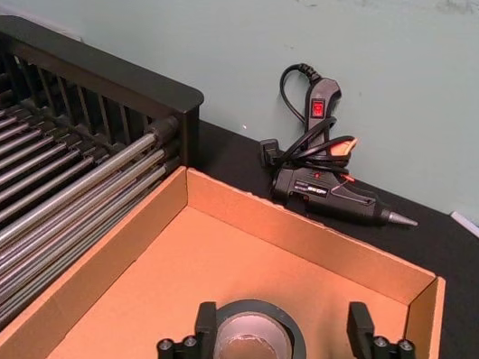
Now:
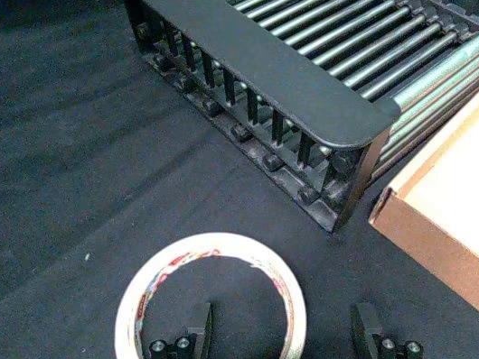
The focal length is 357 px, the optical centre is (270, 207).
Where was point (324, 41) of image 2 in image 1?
out of view
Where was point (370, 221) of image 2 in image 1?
out of view
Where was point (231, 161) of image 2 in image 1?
out of view
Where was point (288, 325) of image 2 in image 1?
out of view
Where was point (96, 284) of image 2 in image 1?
out of view
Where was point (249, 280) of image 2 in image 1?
out of view
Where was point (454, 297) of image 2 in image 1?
out of view
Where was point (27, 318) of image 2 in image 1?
out of view
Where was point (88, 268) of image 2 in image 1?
out of view
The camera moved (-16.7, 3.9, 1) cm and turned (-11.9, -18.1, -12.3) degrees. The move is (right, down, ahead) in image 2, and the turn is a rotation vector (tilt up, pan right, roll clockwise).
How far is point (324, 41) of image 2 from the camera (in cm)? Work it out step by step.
Match in image 1: out of view, so can't triangulate
Estimated depth ≈ 28.6 cm
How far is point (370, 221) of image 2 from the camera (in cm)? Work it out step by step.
Match in image 1: out of view, so can't triangulate
Estimated depth ≈ 21.2 cm
